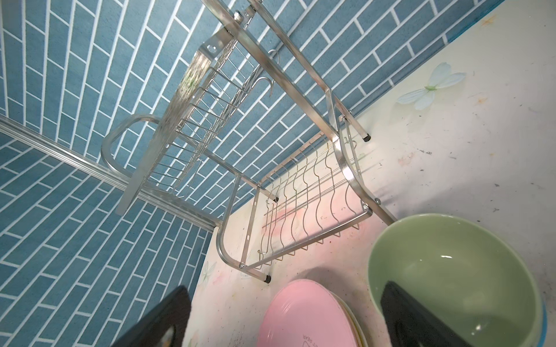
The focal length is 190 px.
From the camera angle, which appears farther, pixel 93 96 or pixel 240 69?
pixel 93 96

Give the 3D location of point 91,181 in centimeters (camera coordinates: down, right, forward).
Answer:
(-0.1, -71.2, 72.8)

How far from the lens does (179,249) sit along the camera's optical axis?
0.833 m

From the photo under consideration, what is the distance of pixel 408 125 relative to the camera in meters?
0.394

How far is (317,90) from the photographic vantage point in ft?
1.752

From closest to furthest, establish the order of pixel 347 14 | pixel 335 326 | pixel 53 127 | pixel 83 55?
pixel 335 326, pixel 347 14, pixel 83 55, pixel 53 127

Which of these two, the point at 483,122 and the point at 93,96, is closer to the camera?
the point at 483,122

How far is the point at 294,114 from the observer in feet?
1.904

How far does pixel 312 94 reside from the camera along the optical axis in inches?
21.36

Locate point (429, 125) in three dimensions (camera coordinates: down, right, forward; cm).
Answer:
(-9.9, 27.0, 36.1)

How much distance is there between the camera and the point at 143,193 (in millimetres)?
811

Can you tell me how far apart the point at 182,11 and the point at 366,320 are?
653 mm

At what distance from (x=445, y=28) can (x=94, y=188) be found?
1149 millimetres

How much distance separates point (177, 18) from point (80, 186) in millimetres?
656

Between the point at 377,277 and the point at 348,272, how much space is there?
0.142 m

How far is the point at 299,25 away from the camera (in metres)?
0.440

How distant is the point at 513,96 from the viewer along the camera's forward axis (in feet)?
0.933

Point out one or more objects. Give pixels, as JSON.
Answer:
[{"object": "pale-green bowl", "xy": [451, 271]}]
